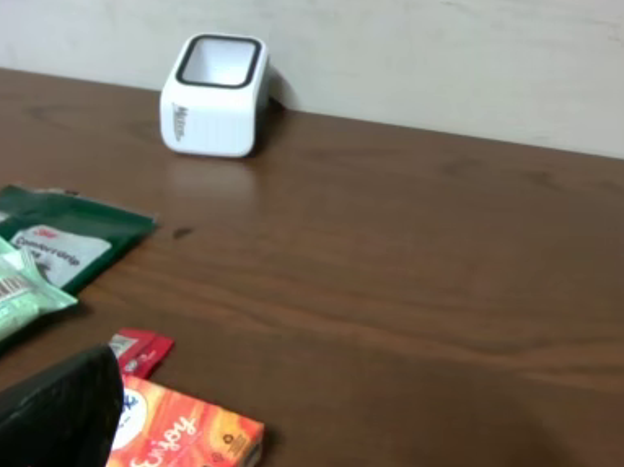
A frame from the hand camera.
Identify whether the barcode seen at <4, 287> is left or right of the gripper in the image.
Left
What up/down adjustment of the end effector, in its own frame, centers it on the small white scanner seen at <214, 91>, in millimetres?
38 millimetres down
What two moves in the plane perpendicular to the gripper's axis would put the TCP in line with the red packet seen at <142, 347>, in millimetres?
136 millimetres left / 127 millimetres down
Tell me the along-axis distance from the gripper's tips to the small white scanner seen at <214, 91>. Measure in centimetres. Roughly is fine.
41 centimetres
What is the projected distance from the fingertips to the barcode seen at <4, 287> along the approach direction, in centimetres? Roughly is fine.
17 centimetres
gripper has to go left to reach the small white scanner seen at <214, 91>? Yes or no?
Yes
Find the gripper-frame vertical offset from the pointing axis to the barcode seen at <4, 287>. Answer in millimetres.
93 millimetres down
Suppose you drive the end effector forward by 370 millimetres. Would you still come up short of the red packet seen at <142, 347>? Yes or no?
No
